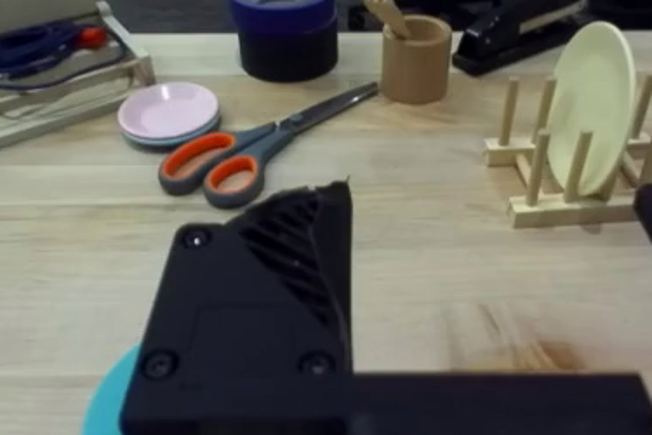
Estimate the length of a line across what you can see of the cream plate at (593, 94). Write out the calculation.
Real size ≈ 11.0 cm
Opposite edges: (582, 194), (600, 22)
Apparent size = sqrt((600 - 582)^2 + (194 - 22)^2) = 173 px
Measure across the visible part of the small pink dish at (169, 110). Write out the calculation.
Real size ≈ 7.9 cm
Opposite edges: (119, 110), (218, 110)
Apparent size = 218 - 119 = 99 px
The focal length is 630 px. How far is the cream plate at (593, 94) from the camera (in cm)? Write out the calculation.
Distance from the camera = focal length * real size / apparent size = 630 * 11.0 / 173 = 40.1 cm
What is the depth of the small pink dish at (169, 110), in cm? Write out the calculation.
Distance from the camera = focal length * real size / apparent size = 630 * 7.9 / 99 = 50.3 cm
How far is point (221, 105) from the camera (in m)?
0.547
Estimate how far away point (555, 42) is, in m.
0.632
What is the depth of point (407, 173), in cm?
47.0
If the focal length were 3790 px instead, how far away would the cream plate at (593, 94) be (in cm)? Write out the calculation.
Distance from the camera = focal length * real size / apparent size = 3790 * 11.0 / 173 = 241.0 cm
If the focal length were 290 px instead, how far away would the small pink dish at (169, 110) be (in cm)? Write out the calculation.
Distance from the camera = focal length * real size / apparent size = 290 * 7.9 / 99 = 23.1 cm
